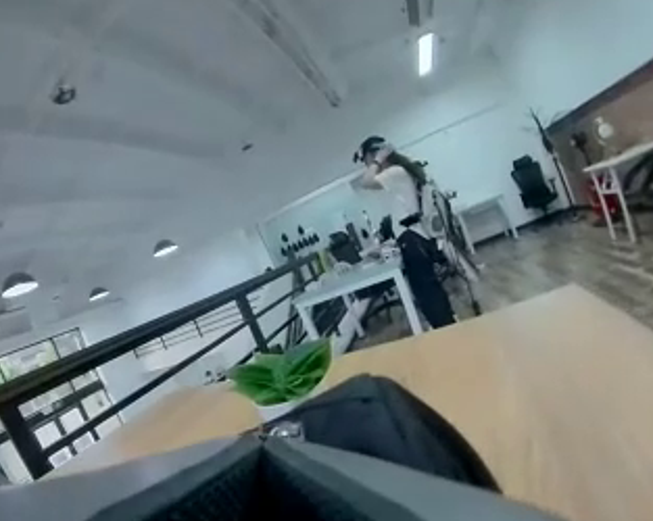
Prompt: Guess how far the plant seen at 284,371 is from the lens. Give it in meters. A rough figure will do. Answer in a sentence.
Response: The camera sees the plant seen at 284,371 at a depth of 0.39 m.

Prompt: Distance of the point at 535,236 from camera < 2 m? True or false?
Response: False

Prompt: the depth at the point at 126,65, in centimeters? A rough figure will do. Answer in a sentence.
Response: In this image, the depth of the point at 126,65 is roughly 260 cm.

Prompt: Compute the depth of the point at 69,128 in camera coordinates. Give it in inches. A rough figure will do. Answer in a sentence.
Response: Relative to the camera, the point at 69,128 sits at a depth of 112 in.

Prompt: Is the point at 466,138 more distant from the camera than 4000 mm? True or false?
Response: True

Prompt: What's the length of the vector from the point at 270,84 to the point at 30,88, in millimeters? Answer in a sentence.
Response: The point at 30,88 lies at a distance from the point at 270,84 of about 3131 mm.

